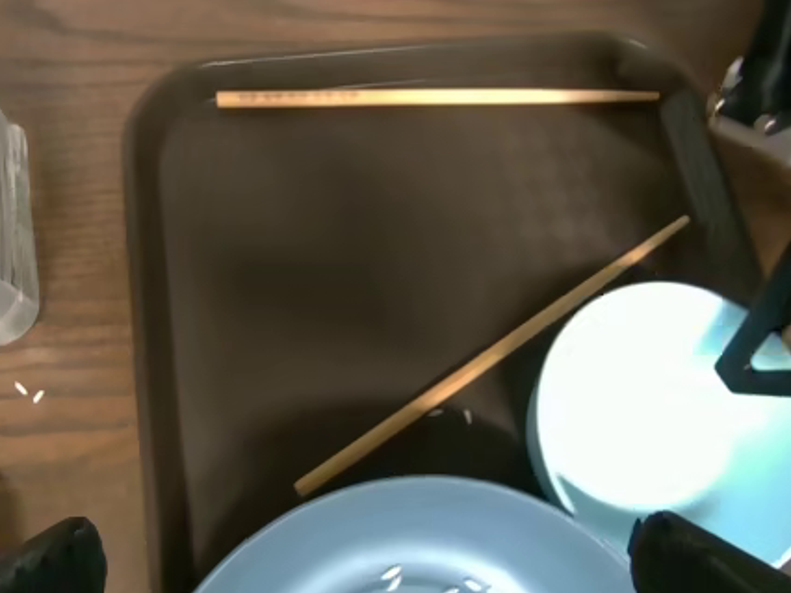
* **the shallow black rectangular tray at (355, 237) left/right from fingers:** 0.3 inches to the left.
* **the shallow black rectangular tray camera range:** 11.7 inches.
